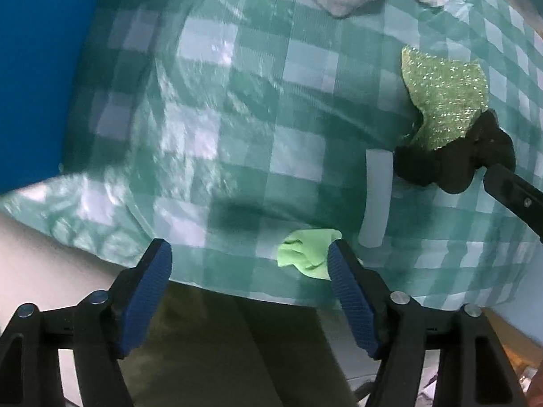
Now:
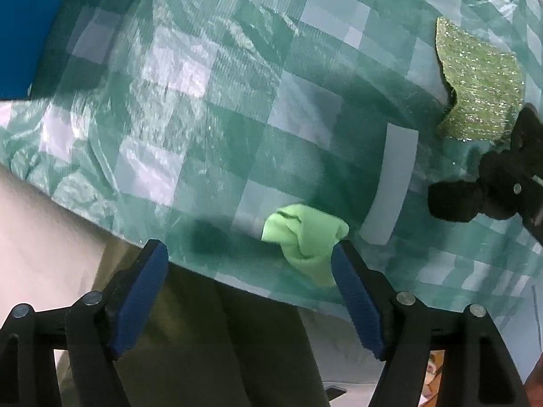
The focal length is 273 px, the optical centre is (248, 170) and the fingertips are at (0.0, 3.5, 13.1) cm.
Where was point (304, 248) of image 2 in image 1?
[312, 260]
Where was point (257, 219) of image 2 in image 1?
[274, 246]
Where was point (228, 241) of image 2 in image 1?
[255, 266]
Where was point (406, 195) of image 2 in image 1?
[390, 203]
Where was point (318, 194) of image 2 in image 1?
[318, 217]
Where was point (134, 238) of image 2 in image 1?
[178, 277]
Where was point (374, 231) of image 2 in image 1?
[369, 236]
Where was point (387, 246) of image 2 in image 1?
[382, 246]
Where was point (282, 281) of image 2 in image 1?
[301, 290]
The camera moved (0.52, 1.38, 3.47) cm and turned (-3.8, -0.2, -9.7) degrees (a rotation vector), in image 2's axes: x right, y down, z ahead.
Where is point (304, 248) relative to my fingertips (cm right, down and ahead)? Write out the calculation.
Match in image 1: (312, 260)
Lens distortion: small
Without the rotation = (312, 260) rotated by (3.8, 0.2, 9.7) degrees = (297, 250)
Parallax in x = 297 - 304 = -7 px, too small to triangulate
Estimated depth ≈ 13.4 cm
Right of the camera ≈ 2.9 cm
Down from the camera ≈ 4.0 cm
Offset = (right, down, depth) - fingertips = (2.9, 4.0, 13.4) - (0.0, 3.5, 13.1) = (2.9, 0.5, 0.3) cm
If I closed now, would that point be between the fingertips? maybe
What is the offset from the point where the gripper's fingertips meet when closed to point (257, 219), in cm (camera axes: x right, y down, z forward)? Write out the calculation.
Match in image 1: (274, 246)
Lens distortion: too large to triangulate
Estimated depth ≈ 13.8 cm
Right of the camera = (x - centre x) * depth / focal length = (257 - 248) * 13.8 / 273 = 0.5 cm
Down from the camera = (y - centre y) * depth / focal length = (219 - 170) * 13.8 / 273 = 2.5 cm
Offset = (right, down, depth) - fingertips = (0.5, 2.5, 13.8) - (0.0, 3.5, 13.1) = (0.5, -1.0, 0.7) cm
If I closed now, would that point be between the fingertips? maybe
